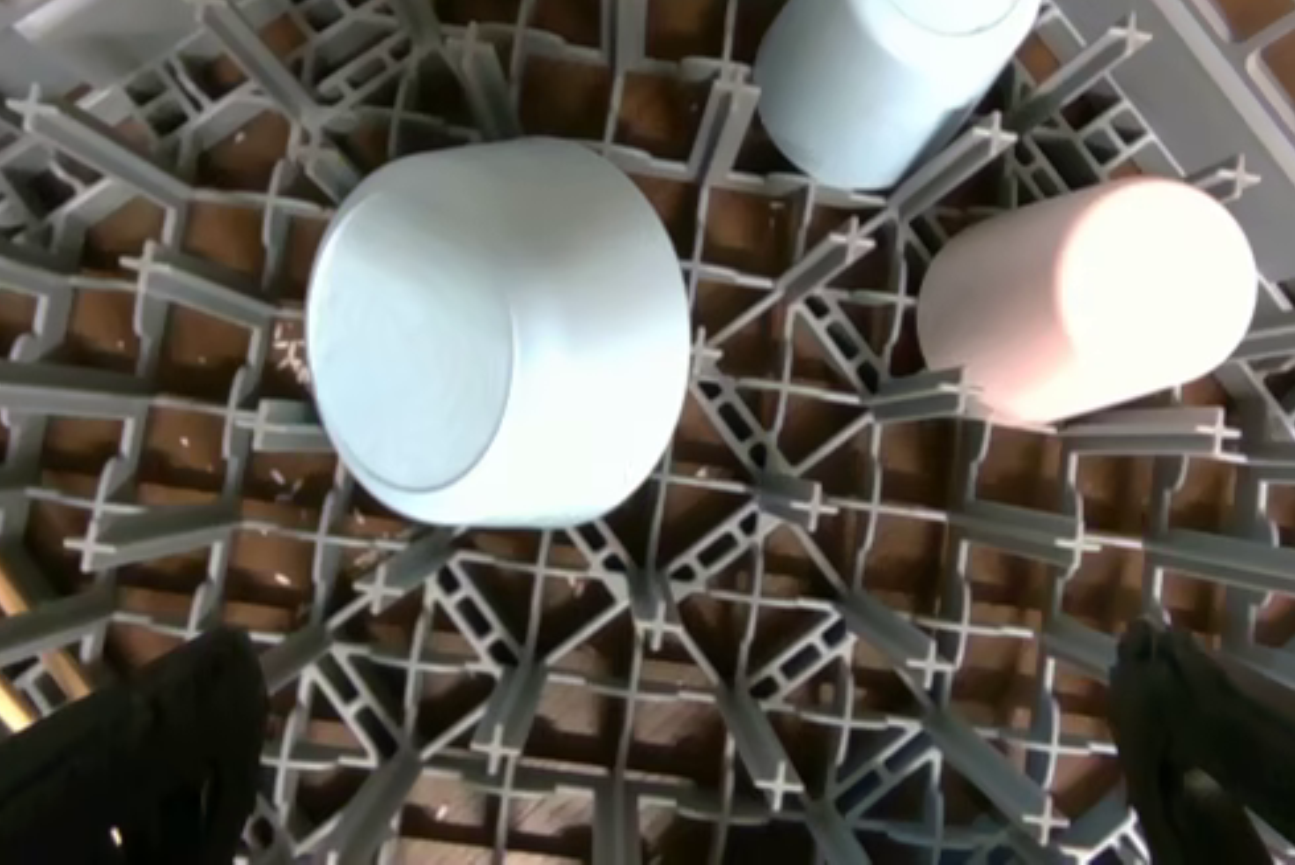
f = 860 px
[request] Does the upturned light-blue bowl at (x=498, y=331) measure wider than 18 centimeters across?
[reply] no
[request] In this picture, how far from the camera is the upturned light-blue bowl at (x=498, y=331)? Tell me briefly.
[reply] The upturned light-blue bowl at (x=498, y=331) sits 20.7 centimeters from the camera.
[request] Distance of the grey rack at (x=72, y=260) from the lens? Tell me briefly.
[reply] Seen from the camera, the grey rack at (x=72, y=260) lies at a depth of 30.7 centimeters.
